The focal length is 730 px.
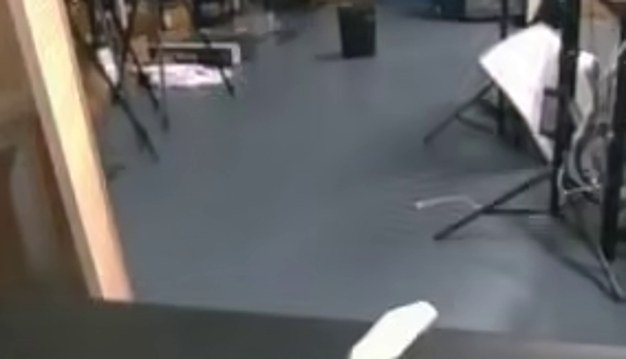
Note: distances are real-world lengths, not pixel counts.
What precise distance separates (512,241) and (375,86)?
212.0 cm

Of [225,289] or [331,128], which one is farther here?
[331,128]

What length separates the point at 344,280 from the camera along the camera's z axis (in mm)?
2126

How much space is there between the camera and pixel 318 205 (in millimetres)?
2678

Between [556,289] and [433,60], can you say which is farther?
[433,60]

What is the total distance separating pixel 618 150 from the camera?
6.404ft

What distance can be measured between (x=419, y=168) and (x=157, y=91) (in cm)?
206.8

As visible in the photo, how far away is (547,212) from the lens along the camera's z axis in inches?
93.70

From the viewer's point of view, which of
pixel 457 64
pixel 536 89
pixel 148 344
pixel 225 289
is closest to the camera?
pixel 148 344

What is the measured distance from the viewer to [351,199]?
272.1 cm

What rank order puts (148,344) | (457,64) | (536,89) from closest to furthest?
(148,344), (536,89), (457,64)

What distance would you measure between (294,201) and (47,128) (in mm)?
1796

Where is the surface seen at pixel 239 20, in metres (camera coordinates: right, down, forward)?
(-0.596, -1.277, 6.019)

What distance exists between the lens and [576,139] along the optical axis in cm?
231.2

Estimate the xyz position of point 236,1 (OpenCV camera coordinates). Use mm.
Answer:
(-651, -1524, 6395)

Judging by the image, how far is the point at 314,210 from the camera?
2.64 metres

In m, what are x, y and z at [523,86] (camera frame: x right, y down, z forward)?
(0.856, -0.372, 2.973)

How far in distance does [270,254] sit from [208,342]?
191.2 cm

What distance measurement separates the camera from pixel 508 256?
2169 millimetres

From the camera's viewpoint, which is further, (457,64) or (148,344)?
(457,64)

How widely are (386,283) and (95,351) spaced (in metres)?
1.71

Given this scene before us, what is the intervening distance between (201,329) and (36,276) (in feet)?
2.85

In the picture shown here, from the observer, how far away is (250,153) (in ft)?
10.92
